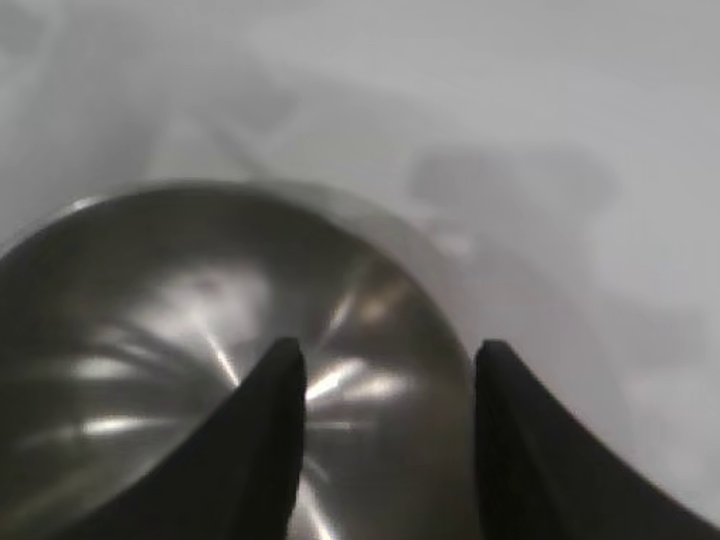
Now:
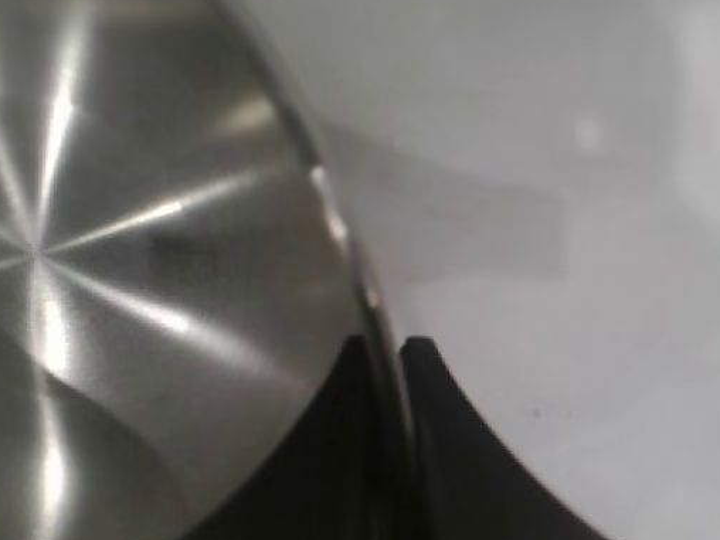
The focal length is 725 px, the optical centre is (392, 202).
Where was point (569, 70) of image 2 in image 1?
[413, 123]
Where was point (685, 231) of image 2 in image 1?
[475, 211]
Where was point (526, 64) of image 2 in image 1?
[390, 120]
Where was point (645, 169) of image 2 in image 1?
[453, 177]
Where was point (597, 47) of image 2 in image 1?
[427, 112]
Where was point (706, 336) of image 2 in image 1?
[488, 271]
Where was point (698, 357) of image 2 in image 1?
[484, 283]
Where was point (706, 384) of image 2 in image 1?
[489, 299]
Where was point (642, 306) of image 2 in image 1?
[454, 254]
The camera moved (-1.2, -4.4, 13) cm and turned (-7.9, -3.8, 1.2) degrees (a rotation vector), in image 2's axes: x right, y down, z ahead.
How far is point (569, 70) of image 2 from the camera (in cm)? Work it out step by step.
Same point in image 1: (413, 123)
Lens distortion: small
Without the rotation = (413, 123) rotated by (7.9, 3.8, -1.2) degrees = (460, 18)
Parallax in x = 460 - 569 = -109 px
Pixels from centre = 460 - 392 = 68 px
Depth = (focal length * move right - pixels from centre * move ahead) / parallax = (725 * (-1.2) - 68 * 13) / (-109) = (-870 - 884) / (-109) = -1754 / (-109) = 16.1 cm
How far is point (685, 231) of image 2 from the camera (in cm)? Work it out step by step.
Same point in image 1: (475, 211)
Lens distortion: small
Without the rotation = (475, 211) rotated by (7.9, 3.8, -1.2) degrees = (524, 108)
Parallax in x = 524 - 685 = -161 px
Pixels from centre = 524 - 392 = 132 px
Depth = (focal length * move right - pixels from centre * move ahead) / parallax = (725 * (-1.2) - 132 * 13) / (-161) = (-870 - 1716) / (-161) = -2586 / (-161) = 16.1 cm
